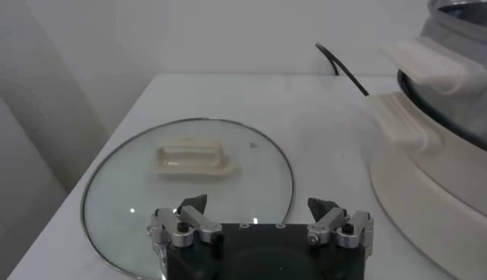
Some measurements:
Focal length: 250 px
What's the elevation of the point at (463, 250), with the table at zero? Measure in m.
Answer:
0.047 m
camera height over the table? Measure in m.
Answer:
0.260 m
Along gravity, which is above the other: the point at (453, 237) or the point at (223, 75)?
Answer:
The point at (453, 237)
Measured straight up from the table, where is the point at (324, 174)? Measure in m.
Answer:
0.000 m
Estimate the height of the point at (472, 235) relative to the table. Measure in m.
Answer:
0.067 m
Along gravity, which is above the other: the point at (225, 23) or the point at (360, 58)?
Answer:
The point at (225, 23)
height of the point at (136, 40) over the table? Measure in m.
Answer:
0.076 m
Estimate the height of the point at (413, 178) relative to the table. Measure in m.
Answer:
0.073 m
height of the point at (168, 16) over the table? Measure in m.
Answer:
0.127 m
